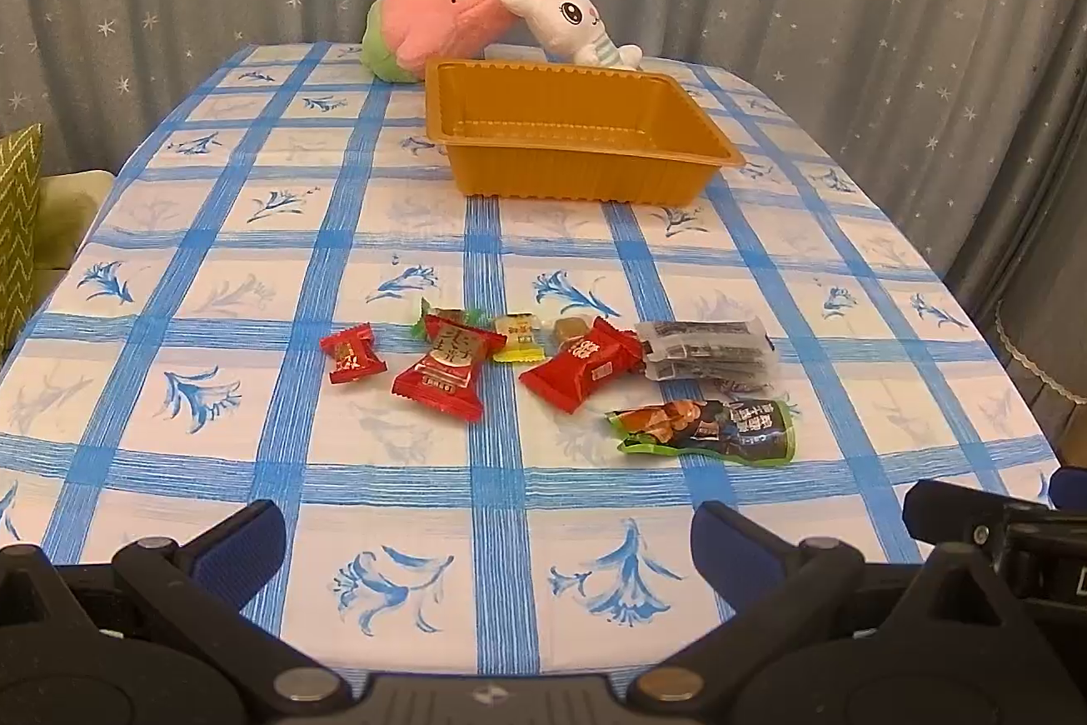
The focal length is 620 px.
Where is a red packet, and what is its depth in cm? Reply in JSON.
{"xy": [610, 352], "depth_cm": 35.2}
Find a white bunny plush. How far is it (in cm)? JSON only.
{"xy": [563, 17], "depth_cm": 62.4}
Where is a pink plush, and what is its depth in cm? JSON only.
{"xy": [424, 17], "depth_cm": 62.9}
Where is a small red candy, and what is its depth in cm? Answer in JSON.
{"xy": [350, 348], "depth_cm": 35.5}
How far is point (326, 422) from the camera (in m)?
0.34
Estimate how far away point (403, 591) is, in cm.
27.0
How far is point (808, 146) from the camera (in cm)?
68.2
